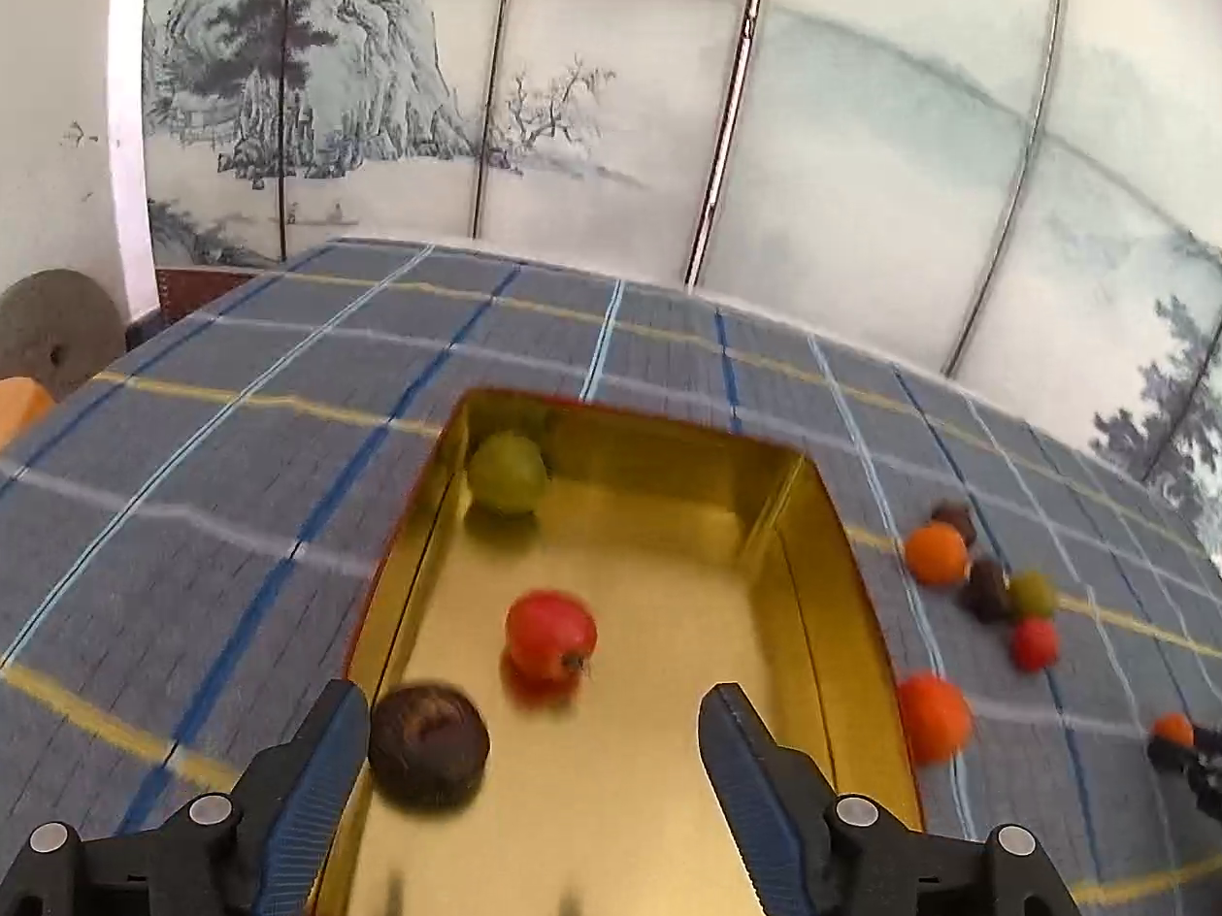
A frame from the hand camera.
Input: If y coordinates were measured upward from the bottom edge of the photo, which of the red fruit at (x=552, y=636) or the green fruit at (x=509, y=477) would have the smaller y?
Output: The red fruit.
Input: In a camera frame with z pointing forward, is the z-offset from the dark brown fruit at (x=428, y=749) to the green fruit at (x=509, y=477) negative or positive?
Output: Positive.
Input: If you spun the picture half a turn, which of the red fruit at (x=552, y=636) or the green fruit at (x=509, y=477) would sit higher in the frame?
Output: The red fruit.
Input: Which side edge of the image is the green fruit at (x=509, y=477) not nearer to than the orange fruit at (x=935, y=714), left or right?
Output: Right.
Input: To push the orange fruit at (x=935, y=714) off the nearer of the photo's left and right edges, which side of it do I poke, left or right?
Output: Left.
